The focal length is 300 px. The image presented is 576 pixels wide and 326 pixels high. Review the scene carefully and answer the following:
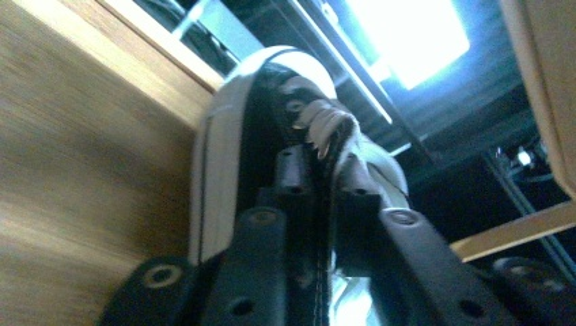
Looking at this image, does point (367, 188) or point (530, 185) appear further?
point (530, 185)

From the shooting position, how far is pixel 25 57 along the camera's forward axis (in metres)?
0.113

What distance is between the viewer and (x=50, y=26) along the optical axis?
128 millimetres

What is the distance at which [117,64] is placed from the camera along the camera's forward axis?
0.478 ft

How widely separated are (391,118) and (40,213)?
1057 millimetres

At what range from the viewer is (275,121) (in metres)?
0.137

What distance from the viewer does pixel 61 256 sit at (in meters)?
0.091

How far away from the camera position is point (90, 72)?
132mm

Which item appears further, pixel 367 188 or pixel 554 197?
pixel 554 197

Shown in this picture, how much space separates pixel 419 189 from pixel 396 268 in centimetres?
115.4

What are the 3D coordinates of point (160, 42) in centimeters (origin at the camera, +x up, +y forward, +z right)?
(7.2, 17.6, -7.6)

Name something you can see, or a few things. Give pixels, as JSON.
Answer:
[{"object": "shoe", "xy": [224, 169]}]

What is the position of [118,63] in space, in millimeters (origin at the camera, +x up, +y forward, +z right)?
(50, 147, -85)

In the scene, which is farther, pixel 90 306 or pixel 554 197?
pixel 554 197

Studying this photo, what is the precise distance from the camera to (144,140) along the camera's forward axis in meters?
0.136

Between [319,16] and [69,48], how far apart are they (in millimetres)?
747

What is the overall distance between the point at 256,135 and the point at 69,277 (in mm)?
81

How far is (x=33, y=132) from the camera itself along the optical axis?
0.102m
